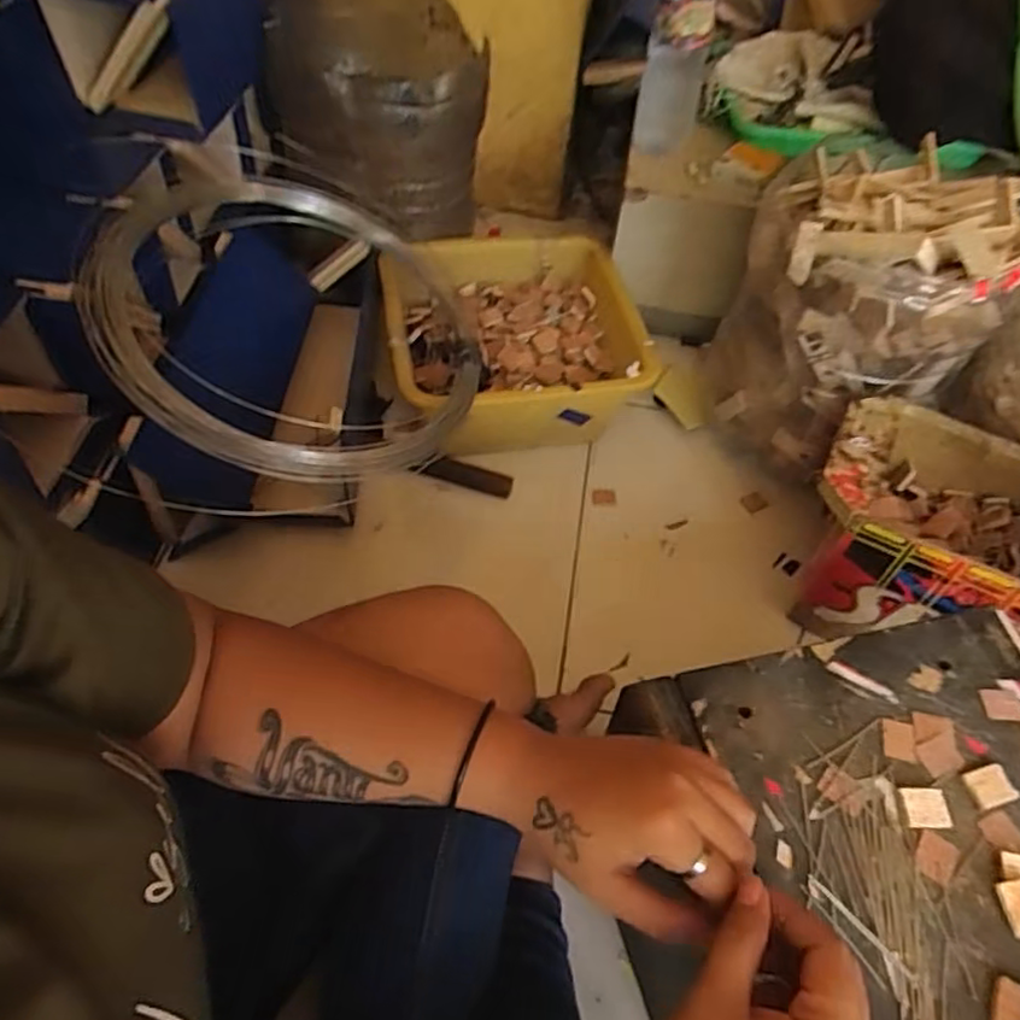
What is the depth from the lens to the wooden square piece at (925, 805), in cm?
40.9
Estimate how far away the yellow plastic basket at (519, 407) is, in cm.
84.6
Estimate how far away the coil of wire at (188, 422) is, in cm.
68.5
